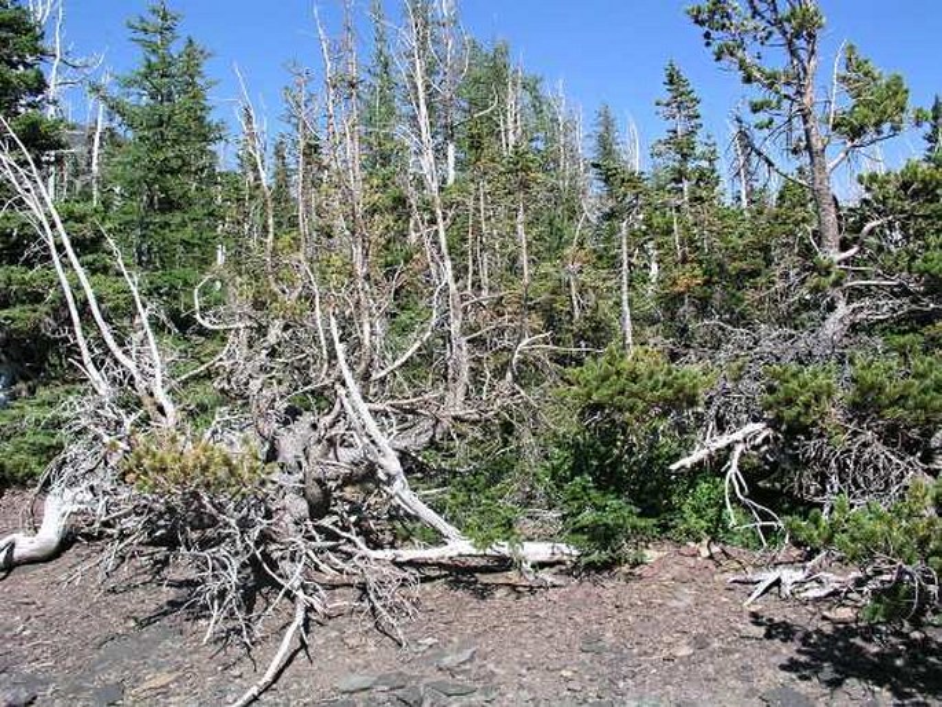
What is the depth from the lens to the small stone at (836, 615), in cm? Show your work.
Edges: (821, 615), (856, 615)
Real span parallel to the image plane ≈ 28.7 cm
Span in the image = 856 - 821 = 35 px
Focal length ≈ 780 px
Depth = focal length * real span / span in the image = 780 * 28.7 / 35 = 639.6 cm
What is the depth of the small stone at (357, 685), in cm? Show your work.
Edges: (337, 686), (376, 679)
Real span parallel to the image plane ≈ 30.4 cm
Span in the image = sqrt((376 - 337)^2 + (686 - 679)^2) = 40 px
Depth = focal length * real span / span in the image = 780 * 30.4 / 40 = 592.8 cm
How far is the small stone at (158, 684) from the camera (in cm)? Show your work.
Edges: (134, 688), (177, 677)
Real span parallel to the image plane ≈ 34.7 cm
Span in the image = sqrt((177 - 134)^2 + (688 - 677)^2) = 44 px
Depth = focal length * real span / span in the image = 780 * 34.7 / 44 = 615.1 cm
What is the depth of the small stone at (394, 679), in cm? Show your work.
Edges: (373, 683), (411, 678)
Real span parallel to the image plane ≈ 29.1 cm
Span in the image = sqrt((411 - 373)^2 + (683 - 678)^2) = 38 px
Depth = focal length * real span / span in the image = 780 * 29.1 / 38 = 597.3 cm
